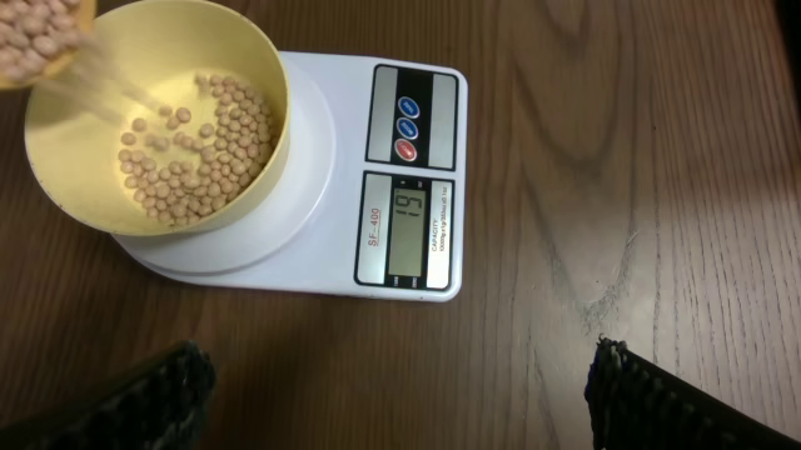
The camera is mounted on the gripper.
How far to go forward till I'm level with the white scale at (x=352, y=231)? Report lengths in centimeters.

14.0

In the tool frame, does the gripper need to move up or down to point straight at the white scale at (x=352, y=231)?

down

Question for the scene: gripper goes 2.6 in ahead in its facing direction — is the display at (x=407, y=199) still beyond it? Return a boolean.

true

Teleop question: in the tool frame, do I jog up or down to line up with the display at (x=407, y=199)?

down

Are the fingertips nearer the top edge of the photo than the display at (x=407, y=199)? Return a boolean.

false

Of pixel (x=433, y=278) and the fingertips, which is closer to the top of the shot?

pixel (x=433, y=278)

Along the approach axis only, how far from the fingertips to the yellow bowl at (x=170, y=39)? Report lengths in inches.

6.5

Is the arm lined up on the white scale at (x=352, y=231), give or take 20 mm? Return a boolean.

false

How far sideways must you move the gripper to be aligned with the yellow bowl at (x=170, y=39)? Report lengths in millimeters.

123 to the left

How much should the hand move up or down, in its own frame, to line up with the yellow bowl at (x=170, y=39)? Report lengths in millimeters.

67 up

